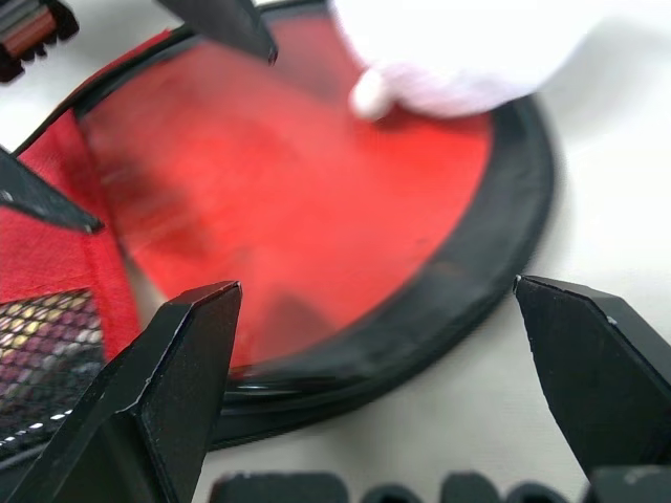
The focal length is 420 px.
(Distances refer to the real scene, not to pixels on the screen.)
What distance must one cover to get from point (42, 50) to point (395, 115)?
0.132m

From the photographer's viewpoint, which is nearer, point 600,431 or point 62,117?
point 600,431

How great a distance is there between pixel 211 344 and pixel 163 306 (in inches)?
0.45

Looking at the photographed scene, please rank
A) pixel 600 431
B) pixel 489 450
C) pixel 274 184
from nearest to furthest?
pixel 600 431
pixel 489 450
pixel 274 184

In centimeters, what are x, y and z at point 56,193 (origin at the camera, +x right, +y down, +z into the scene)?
(-6.7, -1.4, 10.0)

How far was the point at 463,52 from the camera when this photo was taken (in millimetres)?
121

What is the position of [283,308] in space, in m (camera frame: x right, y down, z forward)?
(-0.014, 0.017, 0.124)

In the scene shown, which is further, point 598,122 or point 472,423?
point 598,122

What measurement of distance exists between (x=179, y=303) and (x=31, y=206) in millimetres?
52

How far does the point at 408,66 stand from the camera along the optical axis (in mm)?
129

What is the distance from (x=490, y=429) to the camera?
0.352 ft

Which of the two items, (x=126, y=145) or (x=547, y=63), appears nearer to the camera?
(x=547, y=63)

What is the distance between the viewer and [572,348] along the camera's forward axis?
7.8 centimetres

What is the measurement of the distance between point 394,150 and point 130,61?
122mm

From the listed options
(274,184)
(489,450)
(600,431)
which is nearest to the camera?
(600,431)

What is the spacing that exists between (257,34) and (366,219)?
0.222 ft

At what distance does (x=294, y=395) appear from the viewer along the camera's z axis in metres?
0.108

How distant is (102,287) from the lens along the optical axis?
4.87 inches

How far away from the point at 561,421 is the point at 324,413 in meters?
0.055

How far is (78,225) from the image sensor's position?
0.102 meters

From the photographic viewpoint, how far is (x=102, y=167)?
15.9 centimetres

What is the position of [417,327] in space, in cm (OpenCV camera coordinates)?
(2.4, 2.1, 11.5)

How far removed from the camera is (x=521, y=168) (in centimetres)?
13.5
